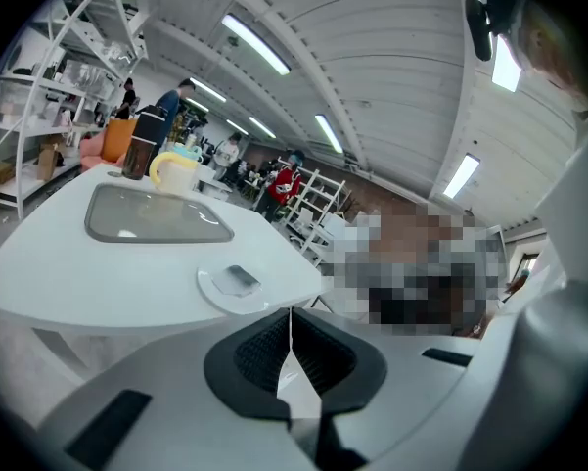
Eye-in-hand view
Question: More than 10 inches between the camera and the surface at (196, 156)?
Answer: yes

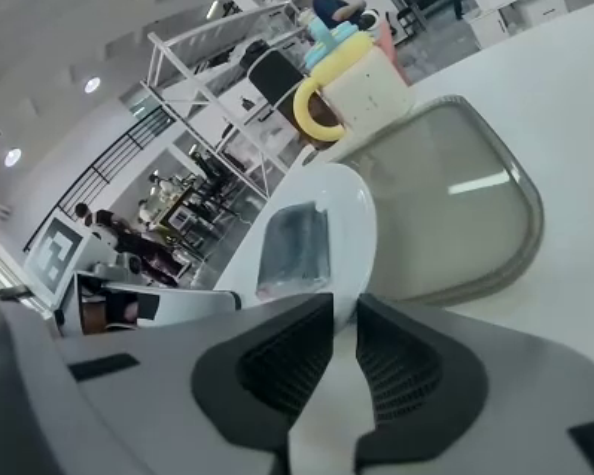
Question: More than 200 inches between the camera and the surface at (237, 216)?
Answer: no

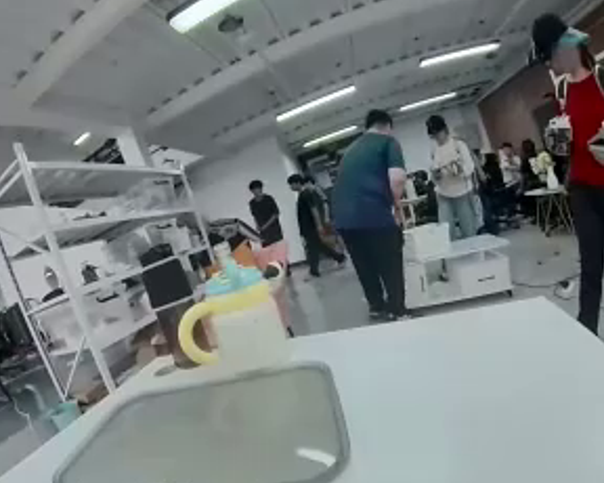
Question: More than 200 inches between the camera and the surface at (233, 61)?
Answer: no

